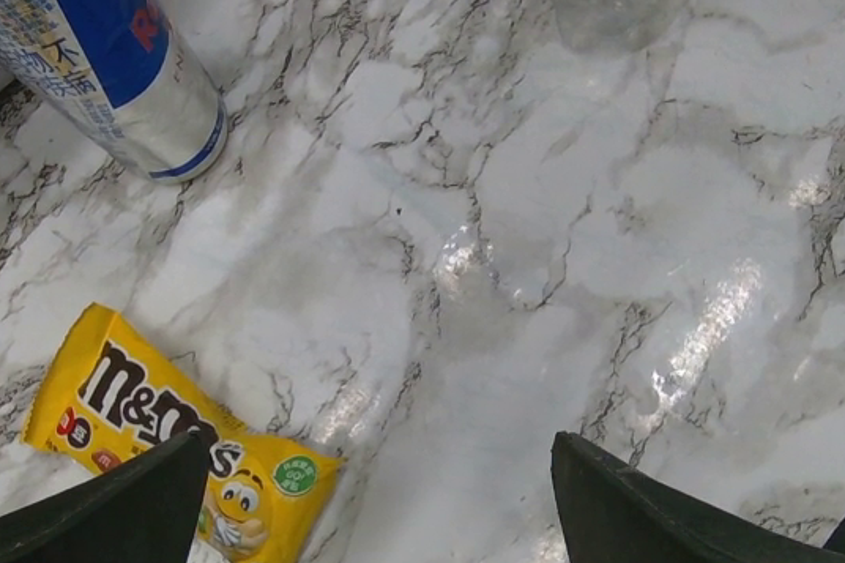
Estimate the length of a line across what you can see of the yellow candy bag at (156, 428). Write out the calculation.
Actual size ≈ 12.3 cm
Opposite edges: (52, 365), (312, 524)
Apparent size = sqrt((312 - 52)^2 + (524 - 365)^2) = 305 px
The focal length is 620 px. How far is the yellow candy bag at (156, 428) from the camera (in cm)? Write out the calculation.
Depth = focal length * actual size / apparent size = 620 * 12.3 / 305 = 25.0 cm
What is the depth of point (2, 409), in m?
0.27
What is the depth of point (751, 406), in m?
0.25
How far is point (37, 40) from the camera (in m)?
0.17
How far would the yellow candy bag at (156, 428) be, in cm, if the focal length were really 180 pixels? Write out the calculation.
Depth = focal length * actual size / apparent size = 180 * 12.3 / 305 = 7.3 cm
